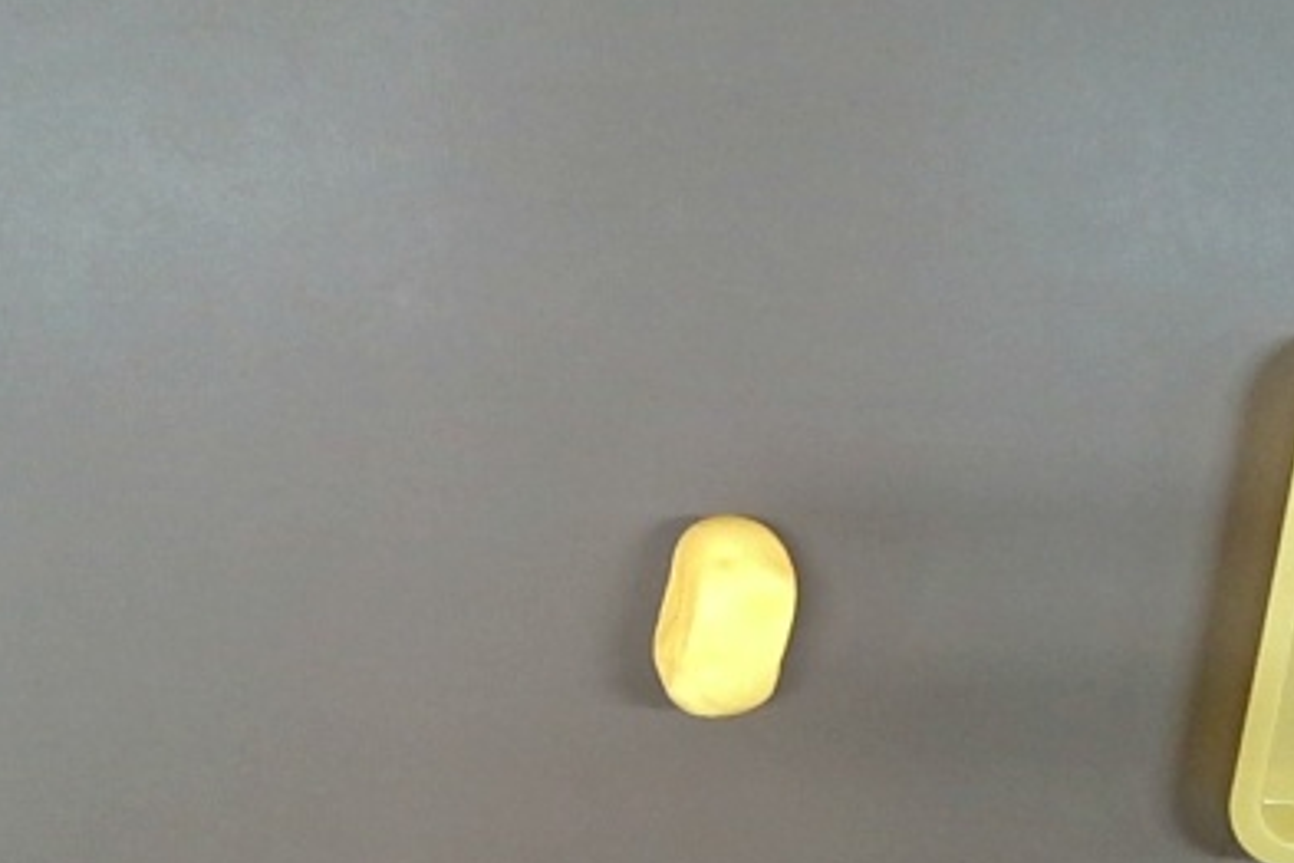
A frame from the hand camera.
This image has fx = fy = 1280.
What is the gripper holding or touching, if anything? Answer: Nothing visible
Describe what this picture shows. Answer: A yellow, potato-like object lies on a plain grey surface, with the edge of a yellowish tray-like item partly visible at the right.
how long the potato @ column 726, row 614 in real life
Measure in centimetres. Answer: 9.3 centimetres
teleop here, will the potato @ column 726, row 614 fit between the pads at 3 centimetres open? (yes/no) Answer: no
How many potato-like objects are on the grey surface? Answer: There is one potato-like object.
